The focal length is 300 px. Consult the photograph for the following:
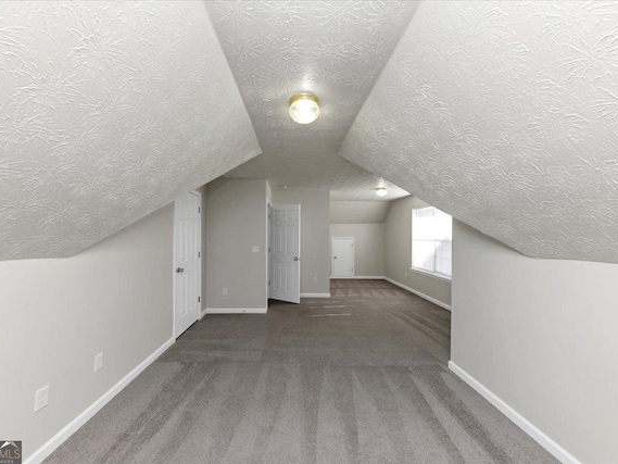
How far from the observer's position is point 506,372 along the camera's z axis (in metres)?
2.25

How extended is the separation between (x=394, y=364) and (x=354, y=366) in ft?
1.35

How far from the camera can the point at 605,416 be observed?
5.25ft

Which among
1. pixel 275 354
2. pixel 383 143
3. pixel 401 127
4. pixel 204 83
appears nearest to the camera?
pixel 204 83

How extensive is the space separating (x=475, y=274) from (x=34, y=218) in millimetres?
3043

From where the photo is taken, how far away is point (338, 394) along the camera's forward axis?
2427 millimetres

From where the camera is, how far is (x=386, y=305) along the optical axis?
18.5 ft

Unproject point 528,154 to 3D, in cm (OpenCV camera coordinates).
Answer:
(94, -33, 131)

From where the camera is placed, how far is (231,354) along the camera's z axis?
10.5 ft

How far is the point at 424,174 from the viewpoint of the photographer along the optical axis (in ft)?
7.01

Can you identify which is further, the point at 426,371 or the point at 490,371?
the point at 426,371

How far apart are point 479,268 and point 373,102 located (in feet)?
5.45

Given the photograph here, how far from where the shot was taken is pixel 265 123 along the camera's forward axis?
2.56 meters

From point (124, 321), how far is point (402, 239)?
6.56 meters

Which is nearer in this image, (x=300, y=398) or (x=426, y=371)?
(x=300, y=398)

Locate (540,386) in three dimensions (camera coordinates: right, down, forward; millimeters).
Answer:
(1496, 999, 1973)

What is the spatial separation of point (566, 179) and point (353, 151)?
1.85 meters

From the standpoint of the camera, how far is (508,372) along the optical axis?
2231mm

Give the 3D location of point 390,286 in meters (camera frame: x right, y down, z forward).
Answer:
(2.13, 1.42, 7.86)

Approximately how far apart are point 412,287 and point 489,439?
5.18 m

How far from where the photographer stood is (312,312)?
5098 millimetres

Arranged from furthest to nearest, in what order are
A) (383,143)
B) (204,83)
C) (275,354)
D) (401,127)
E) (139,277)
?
(275,354), (139,277), (383,143), (401,127), (204,83)

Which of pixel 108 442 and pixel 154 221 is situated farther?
pixel 154 221
